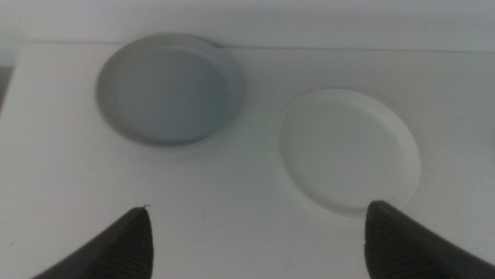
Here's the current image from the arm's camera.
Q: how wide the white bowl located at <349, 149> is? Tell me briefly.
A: Just about 7.3 inches.
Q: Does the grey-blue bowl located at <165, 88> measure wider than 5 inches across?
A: yes
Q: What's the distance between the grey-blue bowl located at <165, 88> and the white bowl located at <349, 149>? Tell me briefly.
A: ~10.4 inches
